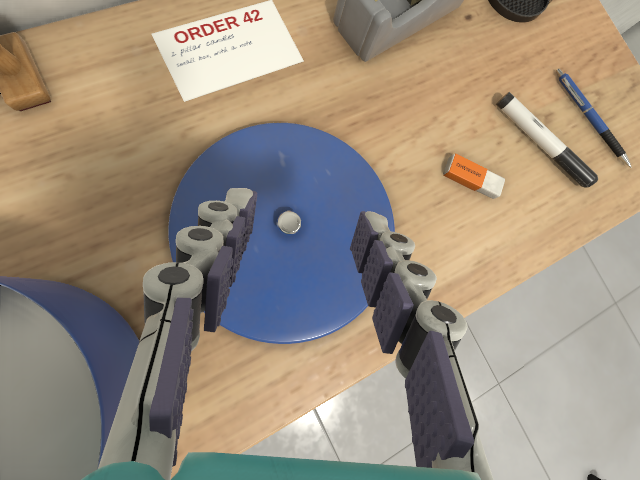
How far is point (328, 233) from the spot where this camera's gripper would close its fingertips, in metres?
0.15

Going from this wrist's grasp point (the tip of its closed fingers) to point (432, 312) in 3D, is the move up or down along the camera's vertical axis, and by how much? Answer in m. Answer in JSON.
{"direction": "down", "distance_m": 0.022}

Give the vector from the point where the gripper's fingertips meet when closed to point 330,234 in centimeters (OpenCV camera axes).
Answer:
(1.6, -0.4, 14.5)

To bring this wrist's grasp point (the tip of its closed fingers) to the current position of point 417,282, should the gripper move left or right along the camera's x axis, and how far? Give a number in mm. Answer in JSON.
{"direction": "right", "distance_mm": 40}

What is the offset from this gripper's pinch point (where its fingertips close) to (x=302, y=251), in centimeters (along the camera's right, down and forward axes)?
(-0.9, 1.1, 13.8)

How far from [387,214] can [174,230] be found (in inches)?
7.39

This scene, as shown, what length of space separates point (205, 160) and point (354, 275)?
165 mm

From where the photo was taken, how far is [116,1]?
0.32 m

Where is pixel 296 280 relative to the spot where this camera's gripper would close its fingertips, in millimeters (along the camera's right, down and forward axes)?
(-14, 35, 134)

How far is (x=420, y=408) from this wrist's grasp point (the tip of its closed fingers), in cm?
8.4

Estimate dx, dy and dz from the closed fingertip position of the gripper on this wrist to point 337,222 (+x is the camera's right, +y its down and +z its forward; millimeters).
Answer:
(22, -15, 149)

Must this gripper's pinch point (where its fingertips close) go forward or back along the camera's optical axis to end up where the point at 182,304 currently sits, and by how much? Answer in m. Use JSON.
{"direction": "back", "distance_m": 0.068}

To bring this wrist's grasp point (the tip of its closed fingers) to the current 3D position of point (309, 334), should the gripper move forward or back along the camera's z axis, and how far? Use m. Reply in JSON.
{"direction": "forward", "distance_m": 0.129}

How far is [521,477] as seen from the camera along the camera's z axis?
1.11 m

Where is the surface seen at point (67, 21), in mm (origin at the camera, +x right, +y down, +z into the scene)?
(-234, -203, 307)

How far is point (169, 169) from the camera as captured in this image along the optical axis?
0.981ft

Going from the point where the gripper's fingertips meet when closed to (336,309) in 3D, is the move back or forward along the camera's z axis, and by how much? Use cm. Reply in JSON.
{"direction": "forward", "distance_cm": 13.6}

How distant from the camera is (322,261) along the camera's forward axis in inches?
11.41

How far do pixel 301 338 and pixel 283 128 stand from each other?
18.9 cm

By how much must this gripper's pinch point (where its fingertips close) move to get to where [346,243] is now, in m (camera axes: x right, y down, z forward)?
(0.030, 0.004, 0.147)
